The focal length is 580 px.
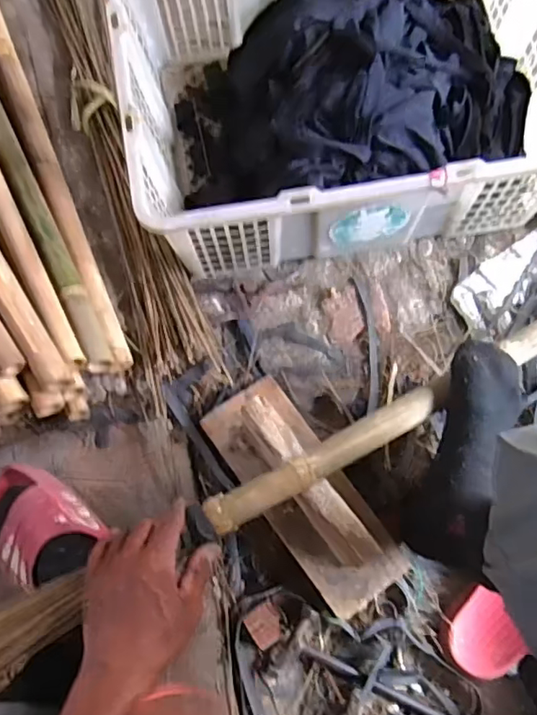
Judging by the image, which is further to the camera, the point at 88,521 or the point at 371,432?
the point at 88,521

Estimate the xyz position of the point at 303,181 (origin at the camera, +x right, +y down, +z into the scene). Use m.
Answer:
(0.036, -0.167, 0.591)

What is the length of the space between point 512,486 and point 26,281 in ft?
1.742

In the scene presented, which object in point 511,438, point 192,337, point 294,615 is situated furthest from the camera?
point 192,337

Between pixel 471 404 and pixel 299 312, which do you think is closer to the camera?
pixel 471 404

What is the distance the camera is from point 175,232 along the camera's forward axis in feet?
1.975

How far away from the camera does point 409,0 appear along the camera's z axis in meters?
0.698

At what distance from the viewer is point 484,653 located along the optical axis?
0.579 metres

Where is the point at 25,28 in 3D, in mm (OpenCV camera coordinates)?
(-316, -423, 843)

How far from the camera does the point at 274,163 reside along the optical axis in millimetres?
609

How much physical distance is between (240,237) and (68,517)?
0.345 meters

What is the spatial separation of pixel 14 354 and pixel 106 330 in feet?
0.352

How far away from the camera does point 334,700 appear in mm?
576

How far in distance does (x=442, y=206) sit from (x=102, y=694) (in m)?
0.575

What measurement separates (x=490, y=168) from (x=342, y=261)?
20.2cm

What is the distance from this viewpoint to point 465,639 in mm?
582

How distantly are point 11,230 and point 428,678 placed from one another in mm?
672

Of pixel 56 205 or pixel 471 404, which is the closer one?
pixel 471 404

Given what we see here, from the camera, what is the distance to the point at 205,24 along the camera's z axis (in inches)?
30.38

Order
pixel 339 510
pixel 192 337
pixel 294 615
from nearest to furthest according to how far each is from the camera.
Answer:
1. pixel 339 510
2. pixel 294 615
3. pixel 192 337

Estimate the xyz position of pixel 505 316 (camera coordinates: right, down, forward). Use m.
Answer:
(0.282, -0.045, 0.684)

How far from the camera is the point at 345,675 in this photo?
1.901 ft

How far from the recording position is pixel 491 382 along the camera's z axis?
0.550m
